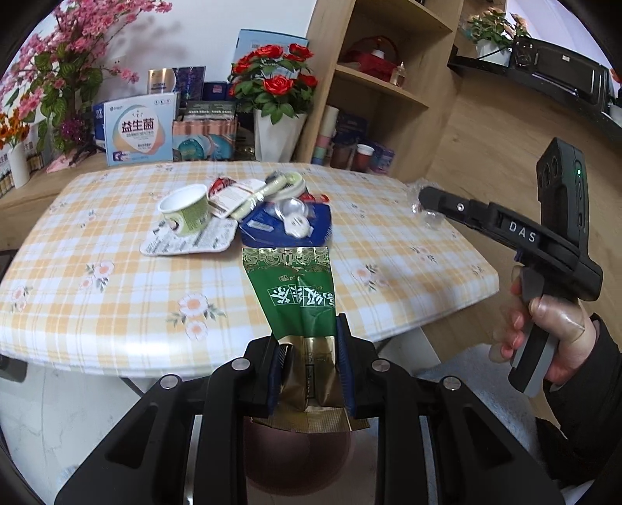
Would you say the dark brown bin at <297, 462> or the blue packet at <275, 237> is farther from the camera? dark brown bin
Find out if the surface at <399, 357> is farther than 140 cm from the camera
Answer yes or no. no
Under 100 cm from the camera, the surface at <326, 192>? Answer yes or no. yes
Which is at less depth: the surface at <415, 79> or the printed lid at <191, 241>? printed lid at <191, 241>
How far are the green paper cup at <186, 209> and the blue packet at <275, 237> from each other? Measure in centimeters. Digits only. 14.1
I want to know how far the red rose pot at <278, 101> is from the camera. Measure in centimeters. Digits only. 58.3
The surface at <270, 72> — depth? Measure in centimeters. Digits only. 49.6
